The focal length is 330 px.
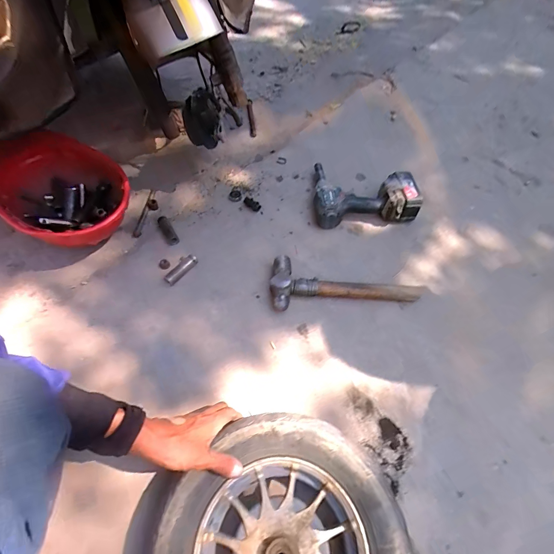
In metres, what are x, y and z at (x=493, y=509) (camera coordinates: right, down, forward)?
(0.330, 0.353, 0.500)

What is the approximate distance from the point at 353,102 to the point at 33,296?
1020 mm

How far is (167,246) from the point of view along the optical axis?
724 millimetres

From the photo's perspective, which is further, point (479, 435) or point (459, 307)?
point (459, 307)

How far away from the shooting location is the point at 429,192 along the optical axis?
34.44 inches

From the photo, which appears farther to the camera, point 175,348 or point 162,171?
point 162,171

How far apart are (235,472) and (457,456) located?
0.363 metres

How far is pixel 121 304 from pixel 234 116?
63.6 cm

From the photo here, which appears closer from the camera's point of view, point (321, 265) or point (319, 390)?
point (319, 390)

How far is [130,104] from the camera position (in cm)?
77.6

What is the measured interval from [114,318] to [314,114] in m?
0.805

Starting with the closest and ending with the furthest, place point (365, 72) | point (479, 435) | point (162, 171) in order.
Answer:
point (479, 435), point (162, 171), point (365, 72)

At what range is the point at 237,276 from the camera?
27.58 inches

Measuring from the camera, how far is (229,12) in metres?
0.711

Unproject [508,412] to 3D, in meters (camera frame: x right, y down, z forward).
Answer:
(0.402, 0.235, 0.572)

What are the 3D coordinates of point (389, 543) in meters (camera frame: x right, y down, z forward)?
(0.141, 0.334, 0.413)

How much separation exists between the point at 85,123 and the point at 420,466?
1053 mm

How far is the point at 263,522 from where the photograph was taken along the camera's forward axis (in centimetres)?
43.2

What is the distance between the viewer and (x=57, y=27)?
1.619 ft

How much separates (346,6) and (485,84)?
2.533ft

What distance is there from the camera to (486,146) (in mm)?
955

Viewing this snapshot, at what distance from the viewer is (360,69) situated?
1153 millimetres

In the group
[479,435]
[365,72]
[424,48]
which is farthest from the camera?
[424,48]
